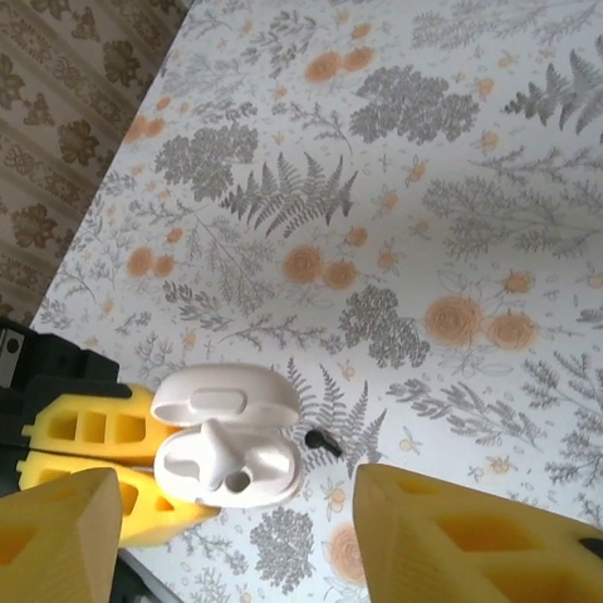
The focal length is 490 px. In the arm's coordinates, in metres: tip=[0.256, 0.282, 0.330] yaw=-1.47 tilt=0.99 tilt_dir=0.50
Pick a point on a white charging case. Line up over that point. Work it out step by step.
White charging case: at (228, 440)
Where the gripper would land: (470, 515)
Offset right in the picture ≈ -0.022 m
Offset up in the picture ≈ 0.015 m
Picture right, in the arm's axes = (cos(yaw), sin(yaw)) = (cos(-1.47), sin(-1.47)) = (0.101, -0.995)
Picture up, in the arm's axes = (-sin(yaw), cos(yaw)) = (0.995, 0.101)
Move = offset right × picture right + offset up × picture up = -0.022 × (0.101, -0.995) + 0.015 × (0.995, 0.101) = (0.013, 0.023) m
Target = tip + move = (0.256, 0.282) + (0.013, 0.023) = (0.269, 0.305) m
Distance to move = √(0.013² + 0.023²) = 0.026 m
Lined up already (within 0.02 m)? 0.026 ≥ 0.02, so no
